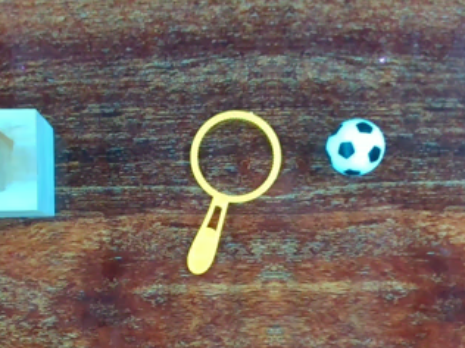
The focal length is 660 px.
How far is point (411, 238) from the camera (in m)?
0.430
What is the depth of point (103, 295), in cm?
42.8
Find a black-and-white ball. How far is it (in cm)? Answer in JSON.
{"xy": [356, 141], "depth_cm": 39.6}
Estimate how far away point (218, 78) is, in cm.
42.7
